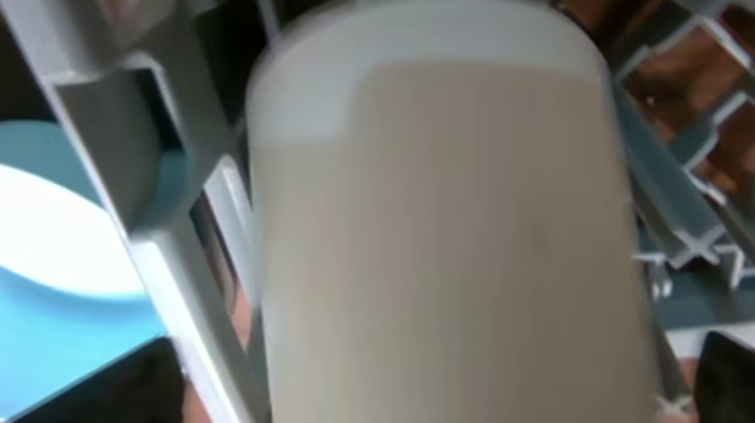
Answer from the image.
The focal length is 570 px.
Relative to the gripper, the light blue bowl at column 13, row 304 is on the left.
The gripper's remaining advance to be level with the light blue bowl is 4.5 inches.
